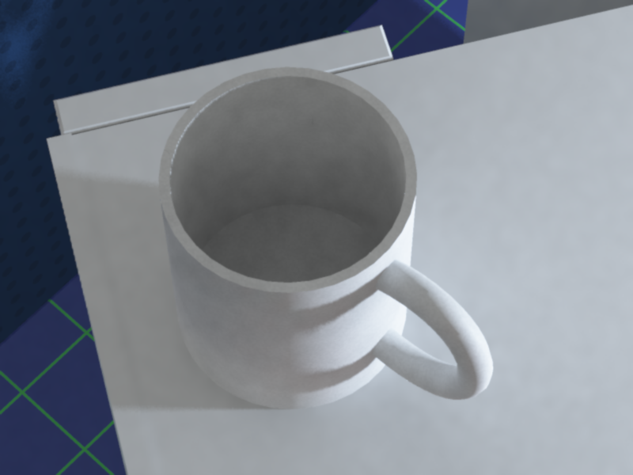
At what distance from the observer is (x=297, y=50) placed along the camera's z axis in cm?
67.5

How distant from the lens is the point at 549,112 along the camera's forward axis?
663 millimetres

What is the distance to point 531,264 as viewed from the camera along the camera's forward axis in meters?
0.64

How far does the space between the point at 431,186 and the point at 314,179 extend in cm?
4.4

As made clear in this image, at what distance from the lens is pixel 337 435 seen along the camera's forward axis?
0.61m

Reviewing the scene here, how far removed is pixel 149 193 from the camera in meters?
0.65

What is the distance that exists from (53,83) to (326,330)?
714mm

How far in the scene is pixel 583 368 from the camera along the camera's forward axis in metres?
0.62

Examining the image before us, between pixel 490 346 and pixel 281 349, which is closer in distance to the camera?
pixel 281 349

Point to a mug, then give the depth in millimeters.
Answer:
(301, 216), 641 millimeters

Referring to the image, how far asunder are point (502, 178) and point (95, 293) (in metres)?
0.13

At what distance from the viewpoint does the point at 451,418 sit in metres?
0.61

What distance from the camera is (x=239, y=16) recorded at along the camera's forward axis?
139.7 cm

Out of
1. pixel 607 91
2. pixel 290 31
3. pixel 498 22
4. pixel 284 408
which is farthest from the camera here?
pixel 290 31

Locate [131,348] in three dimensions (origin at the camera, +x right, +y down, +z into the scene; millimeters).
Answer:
(-57, 34, 625)

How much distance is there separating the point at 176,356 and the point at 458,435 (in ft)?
0.29

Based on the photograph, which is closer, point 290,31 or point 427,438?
point 427,438

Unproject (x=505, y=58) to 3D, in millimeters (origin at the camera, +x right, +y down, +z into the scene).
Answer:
(62, -59, 673)
